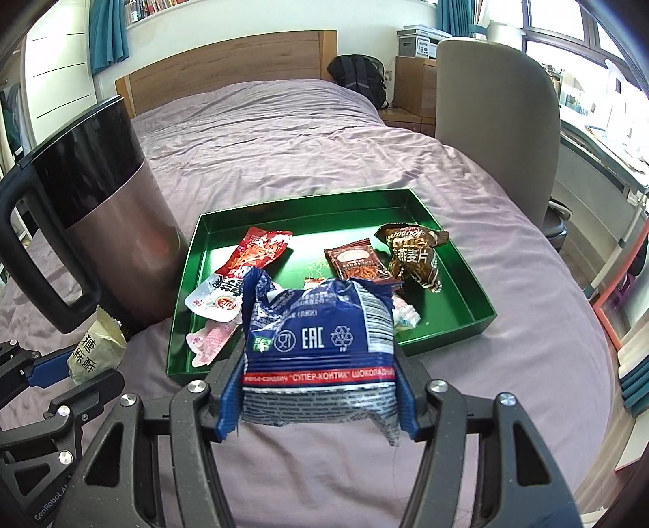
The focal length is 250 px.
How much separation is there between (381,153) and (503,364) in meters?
0.45

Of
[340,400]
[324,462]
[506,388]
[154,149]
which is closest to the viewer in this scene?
[340,400]

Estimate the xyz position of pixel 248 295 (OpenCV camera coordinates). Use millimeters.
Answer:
(-30, 11, 109)

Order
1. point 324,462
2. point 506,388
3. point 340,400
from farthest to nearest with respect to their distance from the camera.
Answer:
point 506,388
point 324,462
point 340,400

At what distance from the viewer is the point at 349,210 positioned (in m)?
0.34

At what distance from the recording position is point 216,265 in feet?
0.94

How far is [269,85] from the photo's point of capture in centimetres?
101.5

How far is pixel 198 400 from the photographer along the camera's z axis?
0.07 metres

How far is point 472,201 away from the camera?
359 millimetres

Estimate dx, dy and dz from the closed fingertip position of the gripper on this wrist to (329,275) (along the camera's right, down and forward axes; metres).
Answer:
(0.013, -0.032, 0.138)

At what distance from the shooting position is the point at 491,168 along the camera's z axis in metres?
0.44

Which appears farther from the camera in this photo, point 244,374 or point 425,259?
point 425,259

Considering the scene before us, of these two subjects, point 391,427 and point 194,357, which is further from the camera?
point 194,357

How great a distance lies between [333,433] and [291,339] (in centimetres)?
12.3

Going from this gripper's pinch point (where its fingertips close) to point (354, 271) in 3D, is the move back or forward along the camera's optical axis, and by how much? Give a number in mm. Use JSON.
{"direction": "forward", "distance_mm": 121}

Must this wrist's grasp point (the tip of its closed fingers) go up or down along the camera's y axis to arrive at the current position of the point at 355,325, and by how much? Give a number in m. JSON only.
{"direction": "up", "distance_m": 0.018}

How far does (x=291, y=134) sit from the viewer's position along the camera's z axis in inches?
25.12

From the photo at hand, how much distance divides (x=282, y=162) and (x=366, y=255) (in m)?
0.30

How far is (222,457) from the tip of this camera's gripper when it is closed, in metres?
0.13

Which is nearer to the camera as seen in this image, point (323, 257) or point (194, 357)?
point (194, 357)

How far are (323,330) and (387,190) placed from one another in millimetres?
295

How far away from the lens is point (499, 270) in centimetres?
25.3

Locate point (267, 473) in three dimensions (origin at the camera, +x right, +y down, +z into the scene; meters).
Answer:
(-0.035, 0.144, 0.133)

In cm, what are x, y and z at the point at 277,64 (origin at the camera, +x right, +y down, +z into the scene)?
(-25.6, -133.5, 118.4)

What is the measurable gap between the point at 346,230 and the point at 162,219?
0.22 m

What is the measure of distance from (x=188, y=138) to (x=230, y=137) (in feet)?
0.67

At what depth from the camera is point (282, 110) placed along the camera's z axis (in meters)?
0.89
